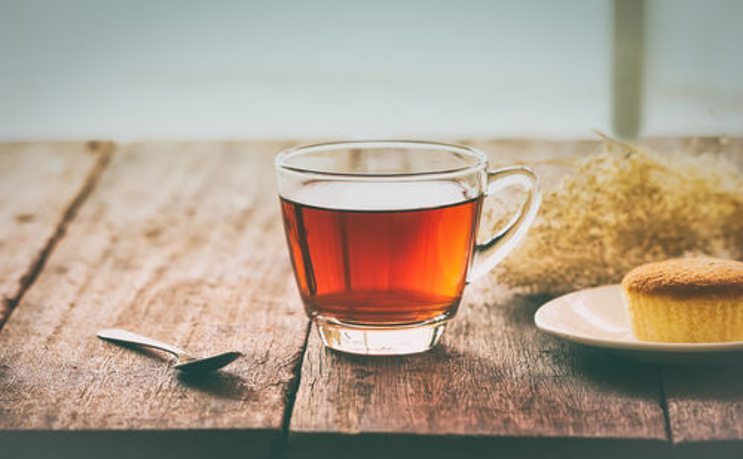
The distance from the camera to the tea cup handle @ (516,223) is 511mm.
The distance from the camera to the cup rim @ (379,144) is 524mm.
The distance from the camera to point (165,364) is 492mm.
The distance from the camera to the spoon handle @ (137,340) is 506mm.
